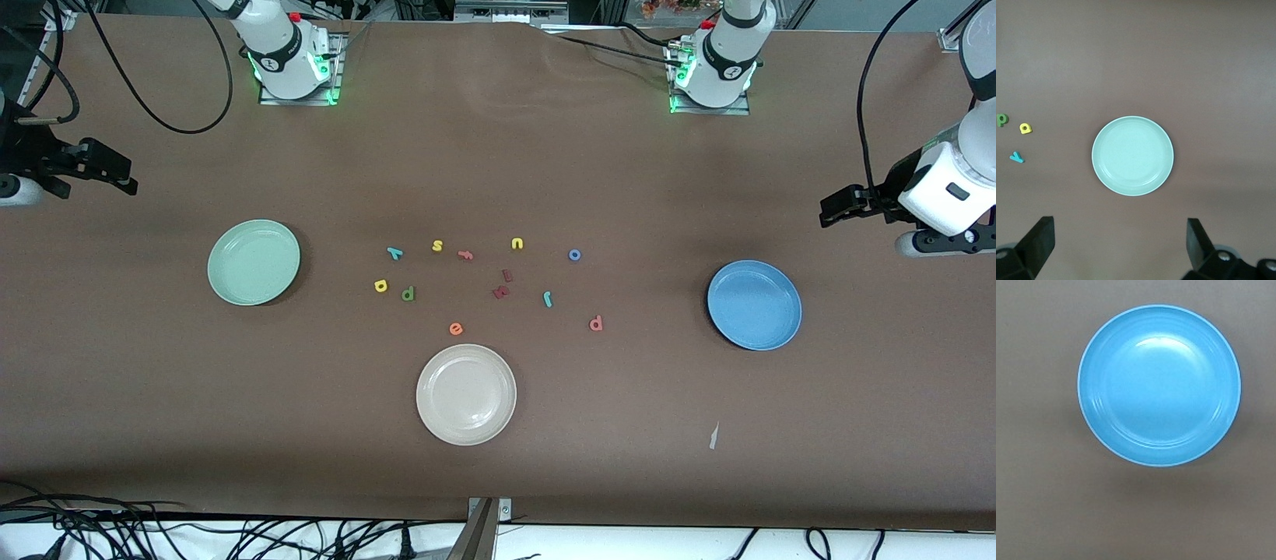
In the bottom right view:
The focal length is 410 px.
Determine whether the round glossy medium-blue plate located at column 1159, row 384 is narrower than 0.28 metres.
yes
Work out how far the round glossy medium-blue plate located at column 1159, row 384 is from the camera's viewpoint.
Estimated at 0.517 metres.
